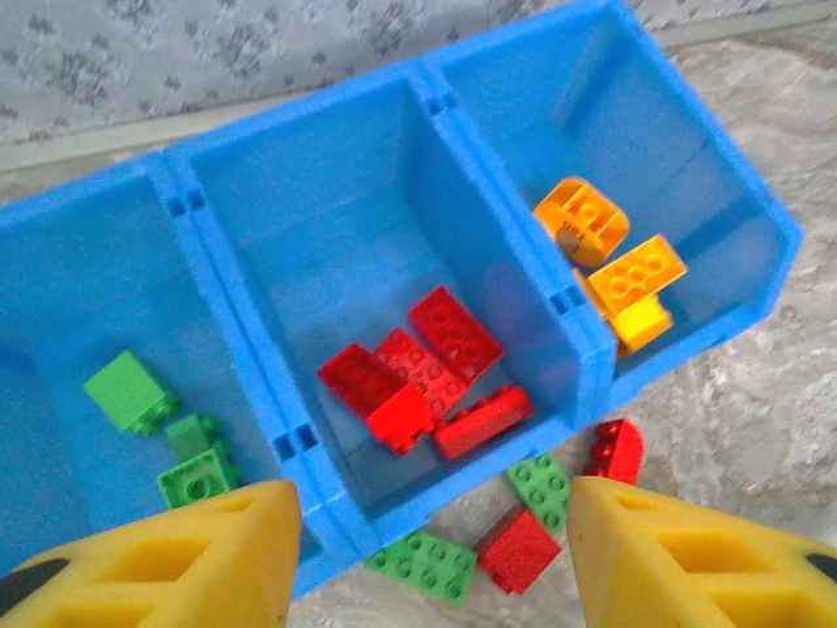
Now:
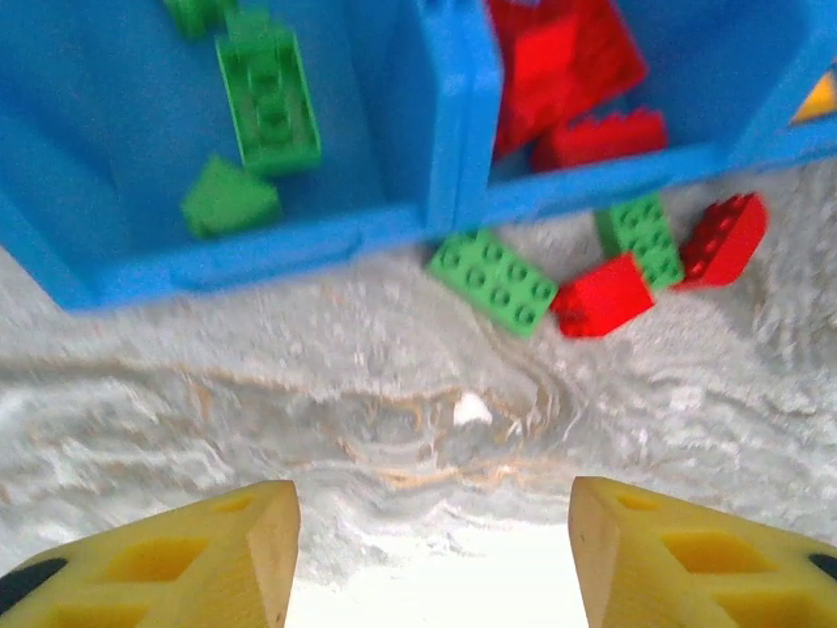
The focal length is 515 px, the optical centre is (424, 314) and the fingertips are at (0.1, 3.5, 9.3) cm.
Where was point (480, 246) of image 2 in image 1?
[401, 542]
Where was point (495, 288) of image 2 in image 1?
[423, 571]
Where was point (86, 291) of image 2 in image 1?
out of view
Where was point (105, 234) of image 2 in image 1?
out of view
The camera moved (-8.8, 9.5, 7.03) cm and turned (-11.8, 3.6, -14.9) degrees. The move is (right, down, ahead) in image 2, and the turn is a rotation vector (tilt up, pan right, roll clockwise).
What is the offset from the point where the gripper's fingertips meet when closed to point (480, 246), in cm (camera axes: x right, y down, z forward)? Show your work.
Match in image 1: (401, 542)
Lens distortion: small
With the camera's turn undone = (401, 542) rotated by (11.8, -3.6, 14.9) degrees = (330, 410)
Disparity in y = 410 - 246 = 164 px
Pixels from centre = 410 - 314 = 96 px
Depth = (focal length * move down - pixels from centre * move ahead) / disparity = (515 * 9.5 - 96 * 7.03) / 164 = (4892.5 - 674.88) / 164 = 4217.62 / 164 = 25.7 cm
Right of the camera = (x - centre x) * depth / focal length = (480 - 424) * 25.7 / 515 = 2.8 cm
Down from the camera = (y - centre y) * depth / focal length = (246 - 314) * 25.7 / 515 = -3.4 cm
Offset = (right, down, depth) - fingertips = (2.8, -3.4, 25.7) - (0.1, 3.5, 9.3) = (2.7, -6.9, 16.4) cm
Between the fingers? no
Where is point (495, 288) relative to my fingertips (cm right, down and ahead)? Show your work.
Match in image 1: (423, 571)
Lens distortion: small
With the camera's turn undone = (423, 571) rotated by (11.8, -3.6, 14.9) degrees = (344, 439)
Disparity in x = 344 - 495 = -151 px
Pixels from centre = 344 - 424 = -80 px
Depth = (focal length * move right - pixels from centre * move ahead) / disparity = (515 * (-8.8) - (-80) * 7.03) / (-151) = (-4532 - (-562.4)) / (-151) = -3969.6 / (-151) = 26.3 cm
Right of the camera = (x - centre x) * depth / focal length = (495 - 424) * 26.3 / 515 = 3.6 cm
Down from the camera = (y - centre y) * depth / focal length = (288 - 314) * 26.3 / 515 = -1.3 cm
Offset = (right, down, depth) - fingertips = (3.6, -1.3, 26.3) - (0.1, 3.5, 9.3) = (3.5, -4.8, 17.0) cm
Between the fingers? no
